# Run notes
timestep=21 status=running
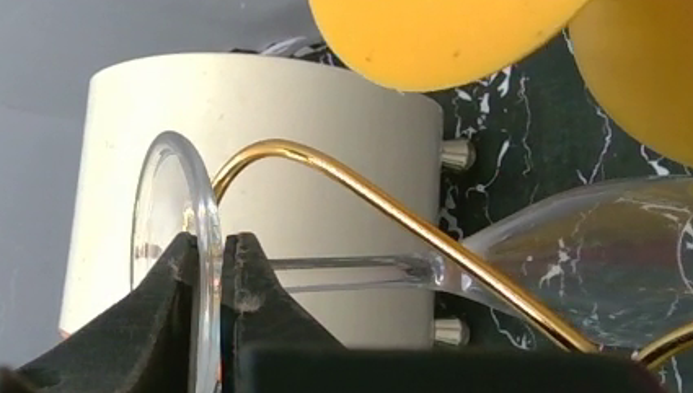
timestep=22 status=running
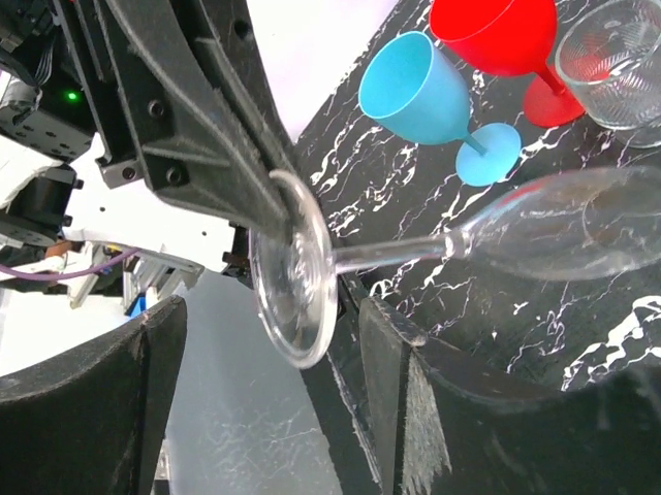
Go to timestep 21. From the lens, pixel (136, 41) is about 68.0 centimeters away.
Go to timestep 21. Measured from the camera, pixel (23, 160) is 89.6 centimeters away.
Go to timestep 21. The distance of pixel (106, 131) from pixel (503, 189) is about 27.2 centimeters.
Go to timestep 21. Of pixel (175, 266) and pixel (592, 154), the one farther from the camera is pixel (592, 154).
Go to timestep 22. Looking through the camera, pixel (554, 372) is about 39.2 centimeters away.
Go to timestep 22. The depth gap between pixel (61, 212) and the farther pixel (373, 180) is 16.2 centimeters.
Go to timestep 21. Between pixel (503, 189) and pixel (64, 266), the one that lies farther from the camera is pixel (64, 266).
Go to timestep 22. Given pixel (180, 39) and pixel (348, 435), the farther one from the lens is pixel (348, 435).
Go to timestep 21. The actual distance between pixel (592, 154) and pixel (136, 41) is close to 44.0 centimeters.
